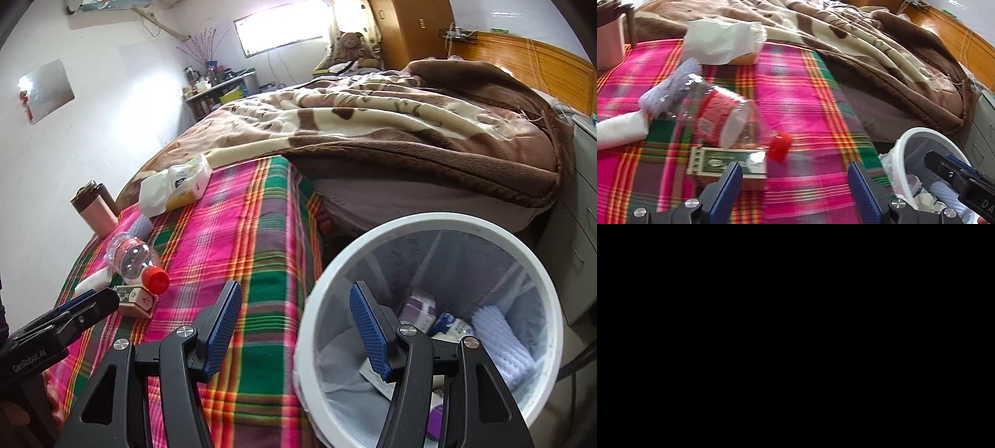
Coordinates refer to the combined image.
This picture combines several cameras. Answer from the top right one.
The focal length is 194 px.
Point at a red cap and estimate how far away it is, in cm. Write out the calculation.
Location: (779, 146)
Edges: (773, 160), (785, 133)
Apparent size = sqrt((785 - 773)^2 + (160 - 133)^2) = 30 px
Physical size ≈ 2.9 cm
Depth = focal length * physical size / apparent size = 194 * 2.9 / 30 = 18.8 cm
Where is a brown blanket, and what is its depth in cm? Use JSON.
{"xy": [828, 23], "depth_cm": 70.2}
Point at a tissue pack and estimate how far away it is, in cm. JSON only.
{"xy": [724, 41], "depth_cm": 28.5}
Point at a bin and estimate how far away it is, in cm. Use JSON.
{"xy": [919, 142], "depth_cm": 32.7}
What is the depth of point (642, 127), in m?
0.174
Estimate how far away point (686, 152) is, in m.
0.186
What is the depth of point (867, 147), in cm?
25.4
